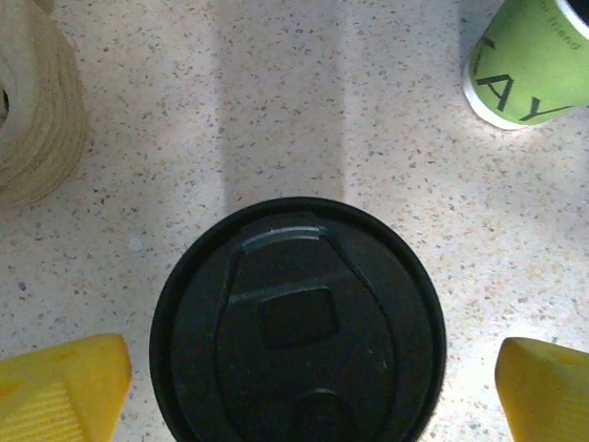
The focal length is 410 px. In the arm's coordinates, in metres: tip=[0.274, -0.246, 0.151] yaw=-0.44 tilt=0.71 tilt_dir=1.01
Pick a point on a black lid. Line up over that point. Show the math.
Black lid: at (297, 344)
Where the gripper would land: (305, 350)
Error right in the picture: about -0.003 m
Error up in the picture: about 0.001 m
Picture right, in the arm's axes = (cos(yaw), sin(yaw)) = (cos(-0.44), sin(-0.44)) = (0.905, -0.426)
Picture up, in the arm's axes = (-sin(yaw), cos(yaw)) = (0.426, 0.905)
Move = error right * picture right + error up * picture up = -0.003 * (0.905, -0.426) + 0.001 * (0.426, 0.905) = (-0.002, 0.002) m
Goal = tip + move = (0.274, -0.246) + (-0.002, 0.002) = (0.272, -0.244) m
Distance to move = sqrt((-0.002)^2 + 0.002^2) = 0.003 m
Lined up already (within 0.02 m)? 0.003 < 0.02, so yes
